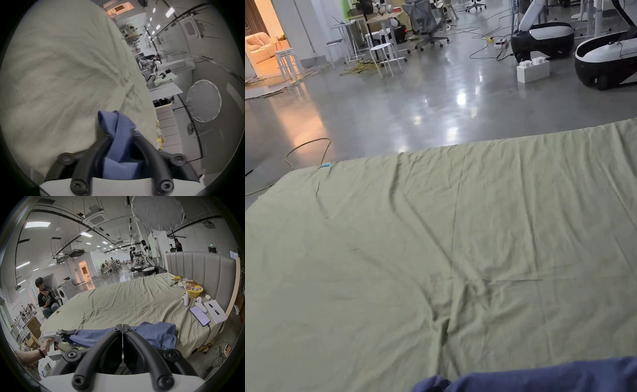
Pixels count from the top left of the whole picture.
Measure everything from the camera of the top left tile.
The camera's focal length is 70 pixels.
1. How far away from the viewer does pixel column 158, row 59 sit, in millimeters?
around 3385 millimeters
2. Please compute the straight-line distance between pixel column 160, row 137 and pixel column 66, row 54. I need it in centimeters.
around 113.5 centimeters
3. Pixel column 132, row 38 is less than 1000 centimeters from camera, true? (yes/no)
yes
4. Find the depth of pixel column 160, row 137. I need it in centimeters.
around 80.7 centimeters
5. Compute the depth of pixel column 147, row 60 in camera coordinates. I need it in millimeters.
around 3517 millimeters
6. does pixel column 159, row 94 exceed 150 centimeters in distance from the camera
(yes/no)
yes
